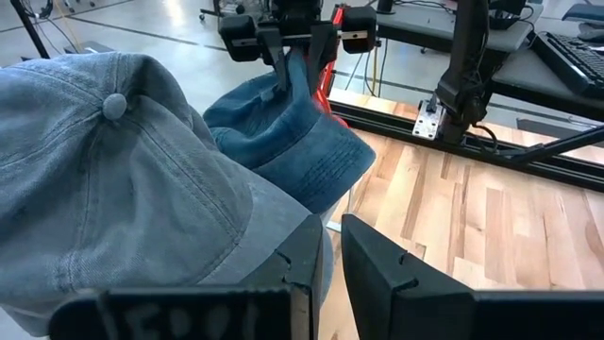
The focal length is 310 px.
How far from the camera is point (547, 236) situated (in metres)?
0.53

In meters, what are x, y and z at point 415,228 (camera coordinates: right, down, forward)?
(0.197, 0.099, 0.542)

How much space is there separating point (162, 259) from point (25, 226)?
0.240ft

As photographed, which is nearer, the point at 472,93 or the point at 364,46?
the point at 364,46

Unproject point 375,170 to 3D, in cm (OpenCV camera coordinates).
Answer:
(15.0, -0.4, 65.6)

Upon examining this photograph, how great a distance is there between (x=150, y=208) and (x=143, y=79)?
83 mm

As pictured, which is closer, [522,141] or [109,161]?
[109,161]

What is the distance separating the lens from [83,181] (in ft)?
0.59

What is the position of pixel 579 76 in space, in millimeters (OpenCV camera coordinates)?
(757, -262, 832)

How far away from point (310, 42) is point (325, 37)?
2.1 cm

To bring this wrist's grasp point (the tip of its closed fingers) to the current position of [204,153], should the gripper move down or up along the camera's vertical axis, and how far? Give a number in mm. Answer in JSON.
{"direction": "up", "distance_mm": 32}

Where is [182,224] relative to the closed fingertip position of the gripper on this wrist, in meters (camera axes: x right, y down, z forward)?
(-0.090, 0.015, 0.088)

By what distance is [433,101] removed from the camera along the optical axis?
71.3 centimetres

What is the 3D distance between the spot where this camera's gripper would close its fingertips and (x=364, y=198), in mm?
497

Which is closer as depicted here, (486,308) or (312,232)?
(486,308)

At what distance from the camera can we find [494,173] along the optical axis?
2.156ft

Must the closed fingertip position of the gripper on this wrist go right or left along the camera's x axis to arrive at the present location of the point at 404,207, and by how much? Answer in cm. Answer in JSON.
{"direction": "right", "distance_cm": 17.9}

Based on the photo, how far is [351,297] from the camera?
91 mm

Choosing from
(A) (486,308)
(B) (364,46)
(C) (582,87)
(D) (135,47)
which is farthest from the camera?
(D) (135,47)

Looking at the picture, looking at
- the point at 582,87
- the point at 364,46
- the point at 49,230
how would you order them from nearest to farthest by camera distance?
the point at 49,230 < the point at 364,46 < the point at 582,87

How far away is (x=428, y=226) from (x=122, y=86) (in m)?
0.51

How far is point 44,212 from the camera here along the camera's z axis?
0.17 metres

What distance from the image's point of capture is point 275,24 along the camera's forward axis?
1.213 feet

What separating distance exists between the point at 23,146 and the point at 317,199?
23.3 cm

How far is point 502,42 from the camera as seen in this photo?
767 mm

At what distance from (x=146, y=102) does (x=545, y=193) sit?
72.6 centimetres

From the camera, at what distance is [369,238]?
8.3 centimetres
